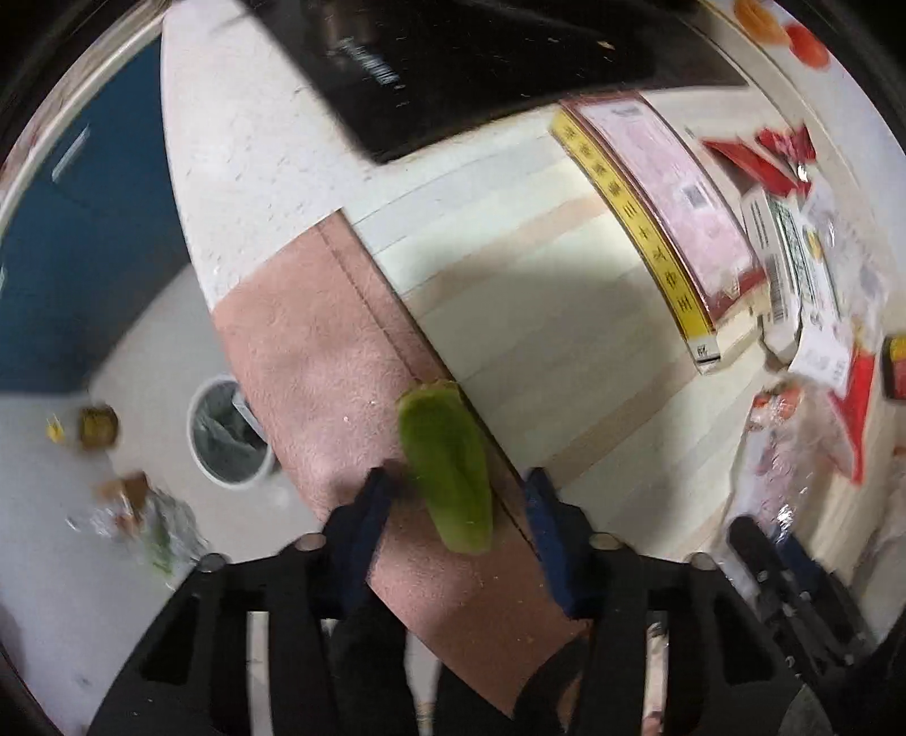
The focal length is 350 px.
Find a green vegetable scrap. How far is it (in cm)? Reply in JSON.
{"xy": [441, 438], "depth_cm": 10.8}
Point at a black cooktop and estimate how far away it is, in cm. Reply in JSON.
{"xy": [394, 95], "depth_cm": 12.5}
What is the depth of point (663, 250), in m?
0.116
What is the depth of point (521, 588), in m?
0.125
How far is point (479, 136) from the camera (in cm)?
12.8
